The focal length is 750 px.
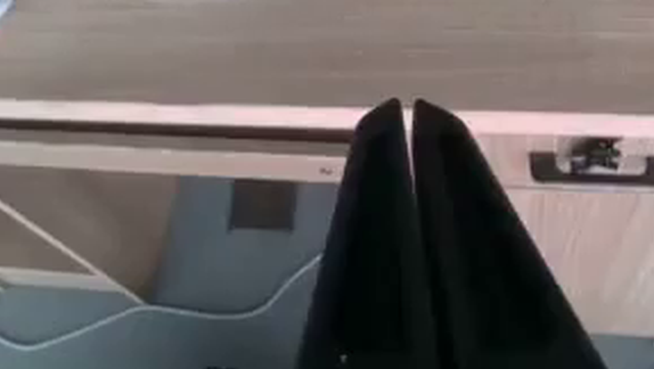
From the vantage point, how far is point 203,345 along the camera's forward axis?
118.7 cm

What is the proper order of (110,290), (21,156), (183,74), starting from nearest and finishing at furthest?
(183,74) < (21,156) < (110,290)

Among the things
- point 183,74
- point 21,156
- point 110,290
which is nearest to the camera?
point 183,74

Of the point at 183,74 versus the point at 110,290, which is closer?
the point at 183,74

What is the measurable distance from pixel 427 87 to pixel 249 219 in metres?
0.79

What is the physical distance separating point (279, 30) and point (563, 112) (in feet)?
0.71

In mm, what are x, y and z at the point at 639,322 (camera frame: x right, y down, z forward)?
(387, 170, 911)

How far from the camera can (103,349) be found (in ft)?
3.99

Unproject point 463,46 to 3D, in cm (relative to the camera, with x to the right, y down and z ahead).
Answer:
(9.7, -9.8, 51.9)

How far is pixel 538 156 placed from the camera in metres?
0.56

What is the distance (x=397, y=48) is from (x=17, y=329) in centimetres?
98.7

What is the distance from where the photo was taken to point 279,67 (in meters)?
0.54

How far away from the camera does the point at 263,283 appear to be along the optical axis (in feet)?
3.97

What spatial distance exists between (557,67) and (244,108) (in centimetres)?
22.0

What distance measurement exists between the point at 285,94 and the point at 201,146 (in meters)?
0.14

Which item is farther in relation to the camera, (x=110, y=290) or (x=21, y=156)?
(x=110, y=290)

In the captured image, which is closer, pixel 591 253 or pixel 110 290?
pixel 591 253

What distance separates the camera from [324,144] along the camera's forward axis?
2.011 feet

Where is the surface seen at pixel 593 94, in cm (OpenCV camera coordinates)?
(17.7, -6.0, 48.5)

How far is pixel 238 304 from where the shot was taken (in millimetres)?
1203

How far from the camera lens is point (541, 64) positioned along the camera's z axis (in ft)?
1.64

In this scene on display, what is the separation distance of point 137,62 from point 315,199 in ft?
2.32

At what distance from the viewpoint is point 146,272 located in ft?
4.08
